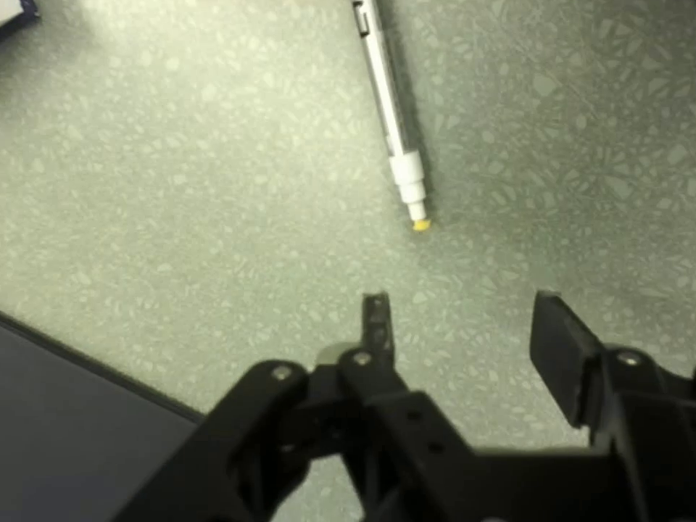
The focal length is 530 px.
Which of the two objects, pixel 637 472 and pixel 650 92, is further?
pixel 650 92

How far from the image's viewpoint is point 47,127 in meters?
0.22

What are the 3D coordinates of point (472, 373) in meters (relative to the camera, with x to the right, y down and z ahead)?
(0.053, 0.048, 0.225)

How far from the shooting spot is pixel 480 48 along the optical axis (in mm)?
175

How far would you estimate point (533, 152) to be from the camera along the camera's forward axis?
0.18 m

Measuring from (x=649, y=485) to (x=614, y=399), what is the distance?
1.05 inches

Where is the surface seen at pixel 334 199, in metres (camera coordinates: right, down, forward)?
(-0.005, -0.024, 0.208)

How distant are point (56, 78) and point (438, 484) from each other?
216mm

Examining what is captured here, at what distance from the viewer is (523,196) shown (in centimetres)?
19.1

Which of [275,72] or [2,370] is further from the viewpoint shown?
[2,370]

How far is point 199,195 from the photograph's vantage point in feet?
0.72

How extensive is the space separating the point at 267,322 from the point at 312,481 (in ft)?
0.31

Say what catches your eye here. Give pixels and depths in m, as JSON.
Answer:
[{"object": "pen", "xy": [388, 101], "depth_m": 0.183}]

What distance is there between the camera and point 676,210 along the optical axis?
0.18 metres

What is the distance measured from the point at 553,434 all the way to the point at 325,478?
0.374 ft

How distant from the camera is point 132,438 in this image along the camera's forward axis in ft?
0.91

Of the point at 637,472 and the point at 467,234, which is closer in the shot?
the point at 637,472

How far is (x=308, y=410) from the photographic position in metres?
0.12
